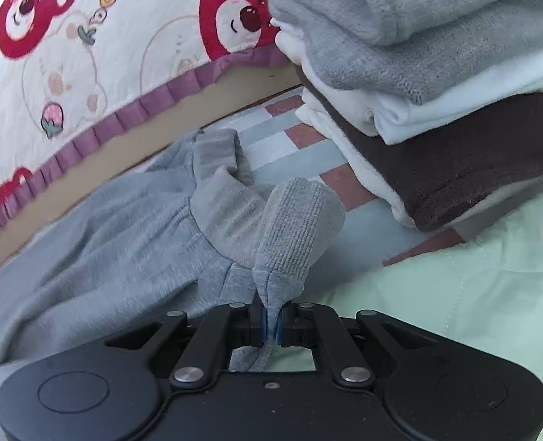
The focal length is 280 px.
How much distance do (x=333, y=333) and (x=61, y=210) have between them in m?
0.689

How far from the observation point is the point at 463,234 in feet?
0.587

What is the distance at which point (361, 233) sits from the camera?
0.216 m

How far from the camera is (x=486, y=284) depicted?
0.130 m

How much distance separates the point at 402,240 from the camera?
0.197 metres

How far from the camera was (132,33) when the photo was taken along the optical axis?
37.8 centimetres

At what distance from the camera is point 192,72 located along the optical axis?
0.449 m

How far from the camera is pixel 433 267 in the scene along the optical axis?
15.1 cm

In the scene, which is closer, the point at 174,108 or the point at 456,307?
the point at 456,307

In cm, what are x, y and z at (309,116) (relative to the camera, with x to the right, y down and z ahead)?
(5.1, -14.0, 35.9)

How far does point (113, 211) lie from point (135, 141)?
0.667ft

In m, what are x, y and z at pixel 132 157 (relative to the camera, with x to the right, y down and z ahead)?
(-0.282, -0.130, 0.516)

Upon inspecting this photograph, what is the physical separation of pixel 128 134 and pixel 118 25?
0.222 meters

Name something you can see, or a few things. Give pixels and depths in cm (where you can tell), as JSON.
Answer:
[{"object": "cream bedcover", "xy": [86, 61], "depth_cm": 38.3}, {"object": "grey garment", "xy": [132, 239]}, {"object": "pale green sheet", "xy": [465, 288], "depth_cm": 13.4}]

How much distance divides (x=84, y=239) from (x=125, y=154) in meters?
0.226

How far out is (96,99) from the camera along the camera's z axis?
1.411ft

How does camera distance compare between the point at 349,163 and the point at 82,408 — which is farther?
the point at 349,163

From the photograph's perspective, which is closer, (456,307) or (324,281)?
(456,307)
